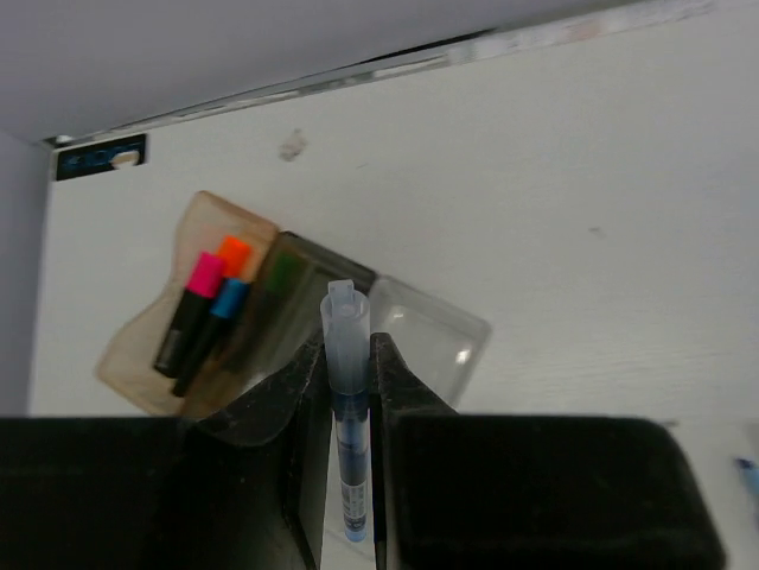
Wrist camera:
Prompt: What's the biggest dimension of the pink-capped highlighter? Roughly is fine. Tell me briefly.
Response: Somewhere around 10 cm.

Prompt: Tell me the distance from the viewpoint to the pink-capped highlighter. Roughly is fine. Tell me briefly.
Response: Depth: 37 cm.

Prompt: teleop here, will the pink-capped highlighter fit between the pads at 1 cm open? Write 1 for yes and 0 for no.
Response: 0

